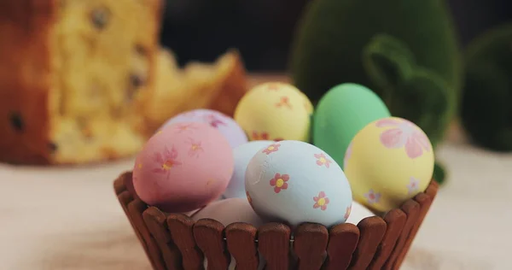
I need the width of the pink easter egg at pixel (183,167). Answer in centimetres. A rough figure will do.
4 centimetres
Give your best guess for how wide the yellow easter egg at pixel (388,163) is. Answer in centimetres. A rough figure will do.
5 centimetres
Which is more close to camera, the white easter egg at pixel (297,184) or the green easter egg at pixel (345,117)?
the white easter egg
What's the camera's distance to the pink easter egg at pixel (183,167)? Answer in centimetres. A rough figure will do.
45 centimetres
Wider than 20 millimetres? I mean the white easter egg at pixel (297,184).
yes
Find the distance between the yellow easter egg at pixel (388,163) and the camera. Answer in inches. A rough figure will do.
19 inches
